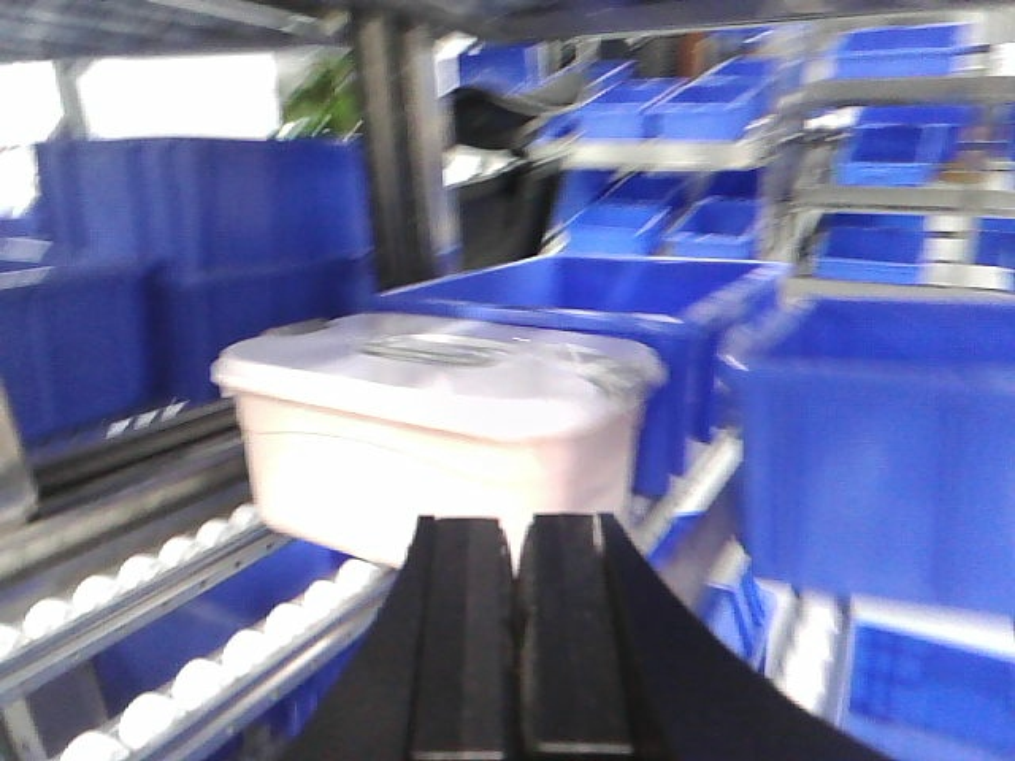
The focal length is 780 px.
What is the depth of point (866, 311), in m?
0.787
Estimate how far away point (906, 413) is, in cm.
48.8
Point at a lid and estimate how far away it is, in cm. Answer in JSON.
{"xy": [460, 376], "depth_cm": 53.6}
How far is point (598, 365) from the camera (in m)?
0.567
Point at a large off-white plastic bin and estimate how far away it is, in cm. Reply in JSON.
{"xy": [383, 420], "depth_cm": 52.5}
